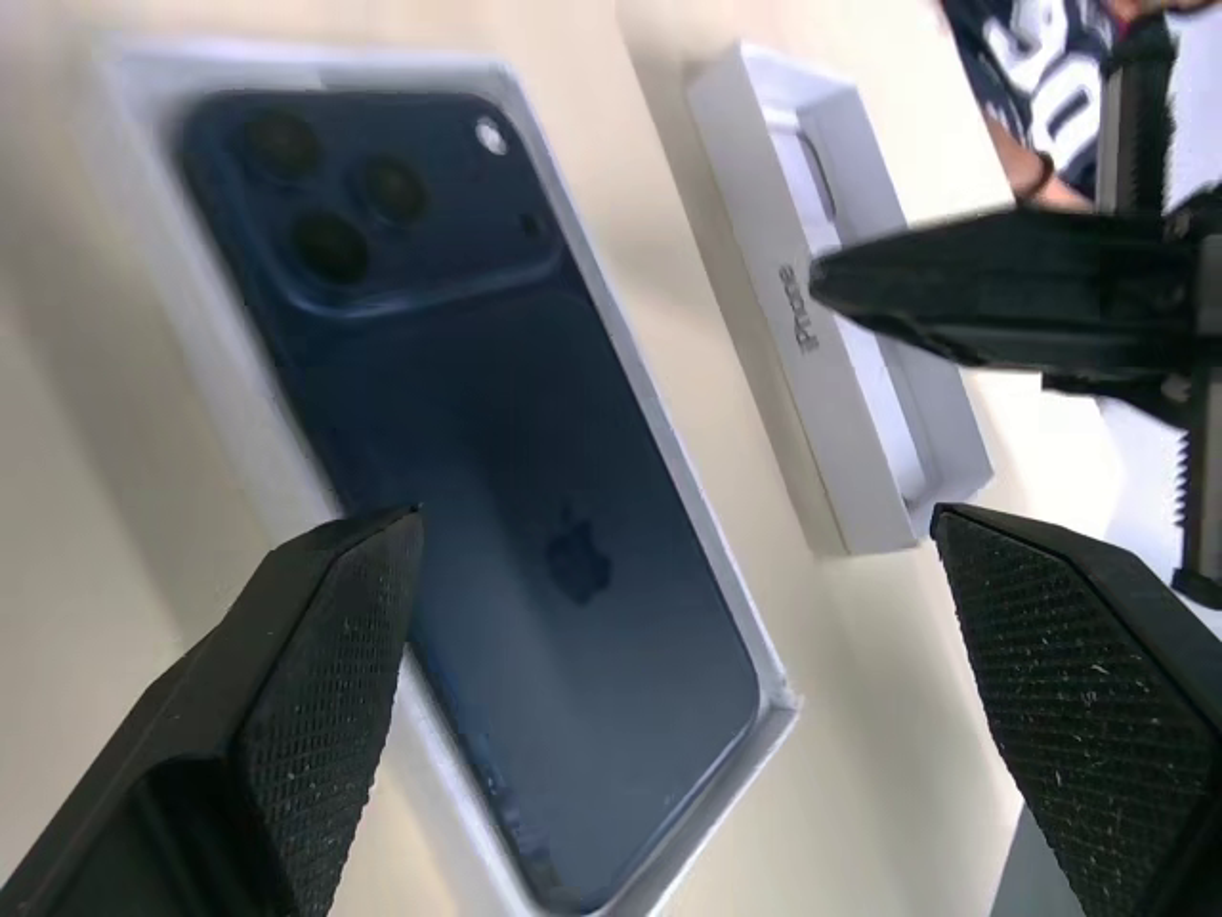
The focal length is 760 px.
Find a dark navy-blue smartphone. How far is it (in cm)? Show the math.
Pixel: (514, 554)
Edges: (304, 60), (699, 838)
Size in pixels = √((699 - 304)² + (838 - 60)²) = 873 px
Actual size ≈ 17.1 cm
Distance from the camera = focal length · actual size / size in pixels = 760 · 17.1 / 873 = 14.9 cm
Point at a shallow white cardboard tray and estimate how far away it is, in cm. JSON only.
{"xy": [768, 684], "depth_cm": 18.5}
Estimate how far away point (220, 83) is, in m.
0.13
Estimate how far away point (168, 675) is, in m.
0.06
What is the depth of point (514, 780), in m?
0.13
